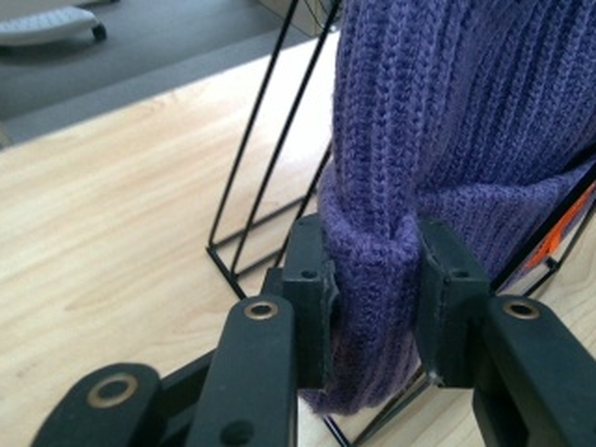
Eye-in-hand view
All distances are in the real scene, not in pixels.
Euclidean distance pixel column 15, row 86 to pixel column 41, row 237: 1457 millimeters
line length pixel column 269, row 326 to pixel column 174, row 58: 1669 millimeters
camera-to-pixel column 15, row 86 distance: 1439 millimeters
pixel column 41, row 237 depth estimate: 300 millimeters
